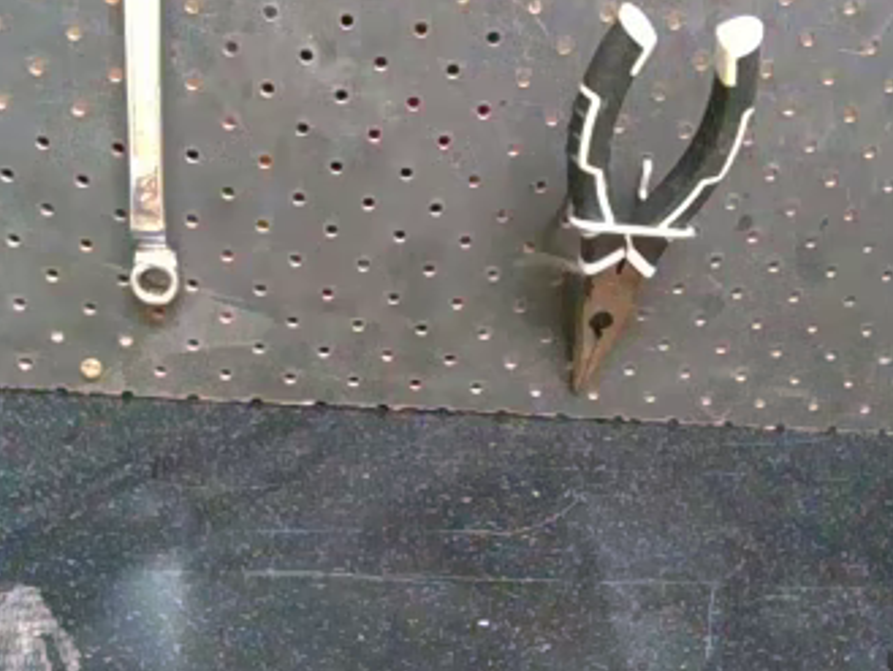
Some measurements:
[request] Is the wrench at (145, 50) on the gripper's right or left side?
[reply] left
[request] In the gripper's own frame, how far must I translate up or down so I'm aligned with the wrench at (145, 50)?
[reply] 20 mm up
